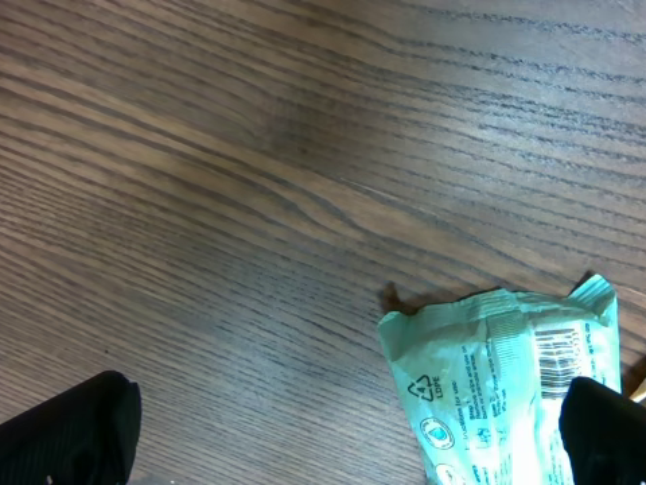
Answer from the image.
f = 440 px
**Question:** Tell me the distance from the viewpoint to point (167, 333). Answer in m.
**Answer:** about 0.186 m

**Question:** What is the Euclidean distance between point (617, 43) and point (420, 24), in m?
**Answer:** about 0.061 m

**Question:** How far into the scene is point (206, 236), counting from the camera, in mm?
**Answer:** about 171 mm

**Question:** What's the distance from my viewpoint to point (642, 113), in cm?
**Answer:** about 13.4 cm

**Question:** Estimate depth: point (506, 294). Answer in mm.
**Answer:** about 156 mm

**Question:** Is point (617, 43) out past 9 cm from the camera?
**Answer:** yes

